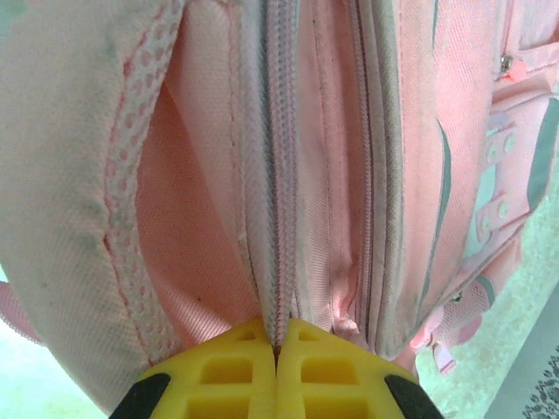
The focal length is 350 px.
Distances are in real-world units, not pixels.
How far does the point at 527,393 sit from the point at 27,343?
915 mm

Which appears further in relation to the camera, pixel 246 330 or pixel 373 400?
pixel 246 330

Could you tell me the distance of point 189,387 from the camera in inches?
2.38

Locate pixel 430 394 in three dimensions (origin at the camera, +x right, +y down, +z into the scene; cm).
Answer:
(21.7, 25.3, 47.1)

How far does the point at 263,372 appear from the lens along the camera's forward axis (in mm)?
65

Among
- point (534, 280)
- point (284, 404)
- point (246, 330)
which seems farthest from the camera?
point (534, 280)

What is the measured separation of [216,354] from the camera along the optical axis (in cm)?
7.3

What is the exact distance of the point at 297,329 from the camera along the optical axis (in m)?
0.083

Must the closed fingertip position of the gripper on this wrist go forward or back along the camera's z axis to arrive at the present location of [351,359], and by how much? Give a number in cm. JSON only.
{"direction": "back", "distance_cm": 2.3}

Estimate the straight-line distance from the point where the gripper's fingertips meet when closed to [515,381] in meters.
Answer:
0.894

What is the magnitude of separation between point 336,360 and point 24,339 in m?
0.153

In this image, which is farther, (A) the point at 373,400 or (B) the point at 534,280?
(B) the point at 534,280

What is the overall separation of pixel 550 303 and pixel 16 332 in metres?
0.986

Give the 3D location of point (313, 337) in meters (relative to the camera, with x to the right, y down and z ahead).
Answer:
(0.009, 0.029, 0.080)

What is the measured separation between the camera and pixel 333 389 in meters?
0.060

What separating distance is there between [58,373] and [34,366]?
0.012m

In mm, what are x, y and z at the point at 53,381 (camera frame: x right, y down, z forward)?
(-108, 83, 167)

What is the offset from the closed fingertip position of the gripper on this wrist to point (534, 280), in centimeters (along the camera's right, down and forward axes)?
(48.1, 9.2, 53.2)

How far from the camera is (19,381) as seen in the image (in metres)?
0.158

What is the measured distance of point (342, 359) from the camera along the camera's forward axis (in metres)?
0.072

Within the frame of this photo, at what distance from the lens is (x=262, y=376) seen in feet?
0.210

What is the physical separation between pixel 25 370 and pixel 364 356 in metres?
0.166

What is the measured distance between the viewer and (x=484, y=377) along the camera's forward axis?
1.984 feet

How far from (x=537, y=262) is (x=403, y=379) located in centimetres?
70.5

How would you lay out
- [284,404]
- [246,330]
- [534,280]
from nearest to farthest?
1. [284,404]
2. [246,330]
3. [534,280]
